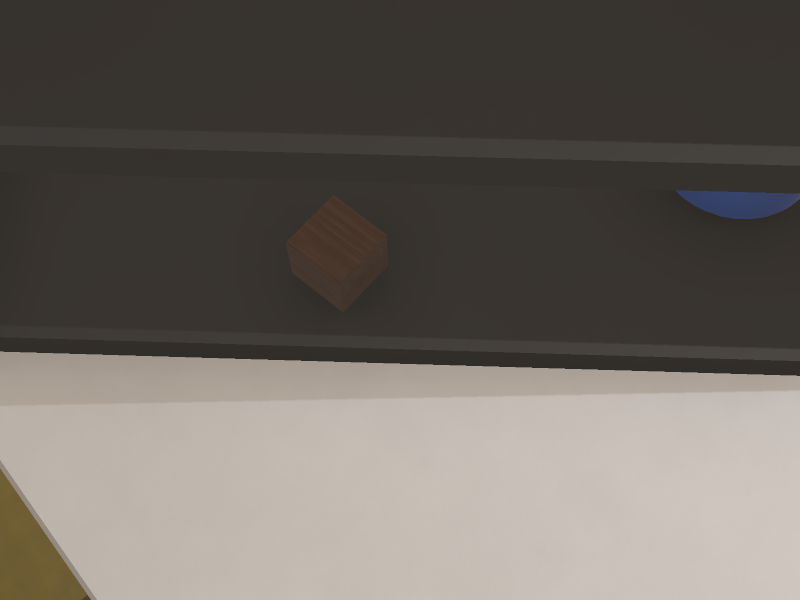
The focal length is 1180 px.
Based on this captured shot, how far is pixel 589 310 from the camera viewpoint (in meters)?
0.489

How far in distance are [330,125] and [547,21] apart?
0.077 metres

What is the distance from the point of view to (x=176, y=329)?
0.487 metres

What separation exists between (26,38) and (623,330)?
0.257 meters

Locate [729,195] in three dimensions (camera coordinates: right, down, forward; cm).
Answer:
(13.5, -4.3, 48.5)

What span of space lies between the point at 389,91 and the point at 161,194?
0.187 metres

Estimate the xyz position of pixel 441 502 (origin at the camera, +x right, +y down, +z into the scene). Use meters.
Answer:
(0.017, 0.081, 0.471)

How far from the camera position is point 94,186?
1.694ft

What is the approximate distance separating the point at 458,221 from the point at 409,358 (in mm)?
64

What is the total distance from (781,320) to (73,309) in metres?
0.293

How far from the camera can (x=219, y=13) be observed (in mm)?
371

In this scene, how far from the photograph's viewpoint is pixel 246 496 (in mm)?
473

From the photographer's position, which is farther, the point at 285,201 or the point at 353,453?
the point at 285,201

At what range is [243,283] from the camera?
496 millimetres

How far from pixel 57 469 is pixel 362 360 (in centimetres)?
13.2

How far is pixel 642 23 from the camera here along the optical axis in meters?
0.368

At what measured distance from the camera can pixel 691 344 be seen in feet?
1.582

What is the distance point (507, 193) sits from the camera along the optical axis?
51.3 cm

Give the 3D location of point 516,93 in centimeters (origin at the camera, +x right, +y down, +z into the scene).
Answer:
(3.5, -6.3, 35.7)
